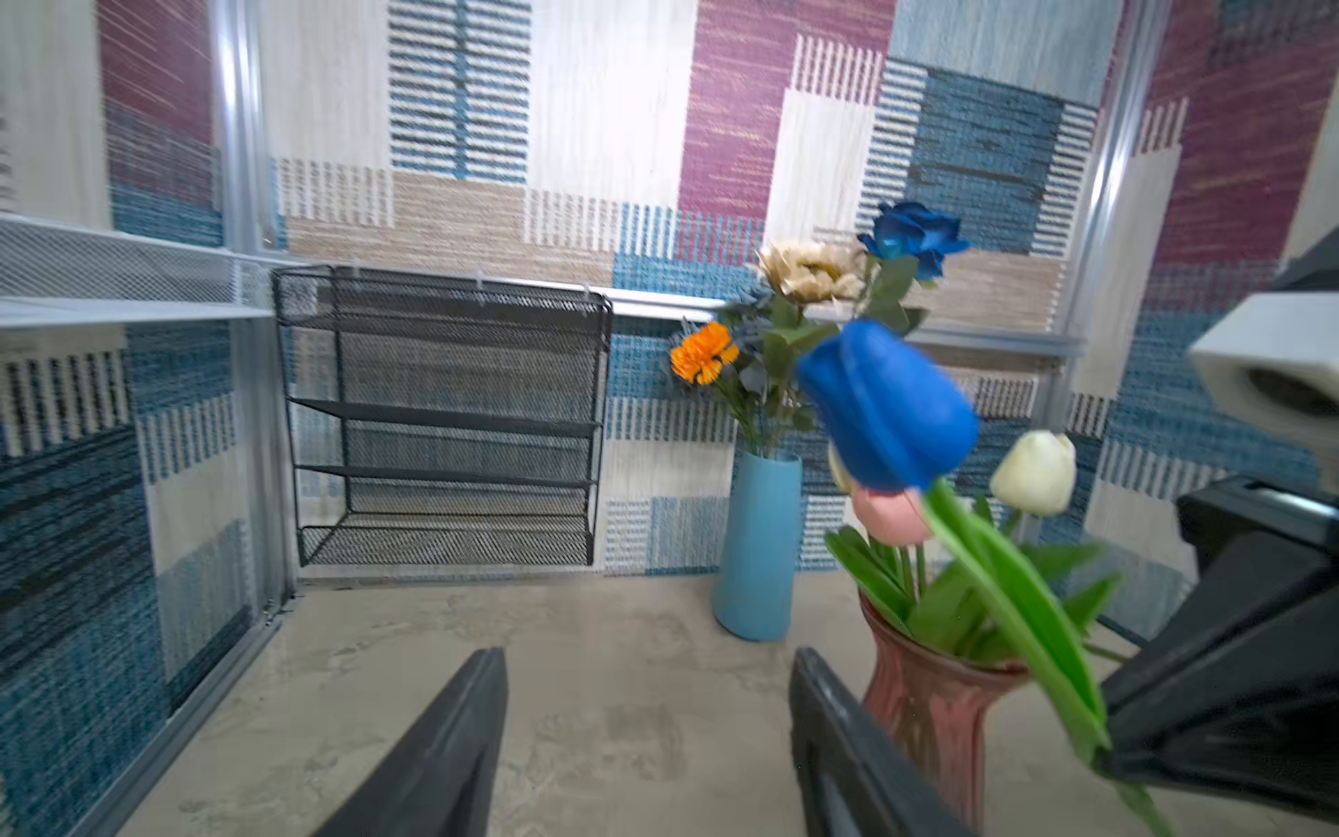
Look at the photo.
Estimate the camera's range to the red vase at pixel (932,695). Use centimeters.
approx. 26.7 cm
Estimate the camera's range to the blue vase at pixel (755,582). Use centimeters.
approx. 57.0 cm
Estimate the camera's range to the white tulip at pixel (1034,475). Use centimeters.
approx. 25.5 cm
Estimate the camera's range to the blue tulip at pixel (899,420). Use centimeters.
approx. 11.5 cm
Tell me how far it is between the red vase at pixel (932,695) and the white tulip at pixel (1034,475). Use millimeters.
approx. 129 mm
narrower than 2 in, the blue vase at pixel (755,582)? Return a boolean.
false
